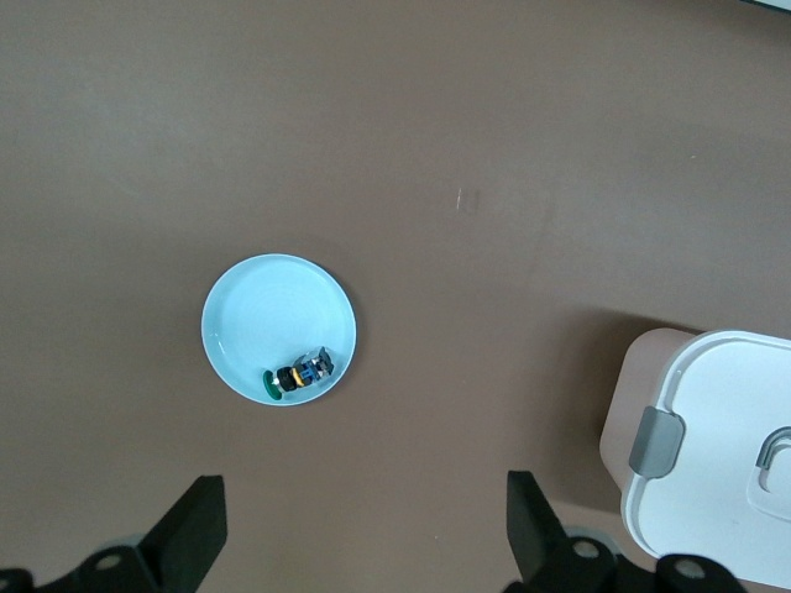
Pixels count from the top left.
Fingertips to the blue plate seen at (x=276, y=308): how far in inches? 17.6 in
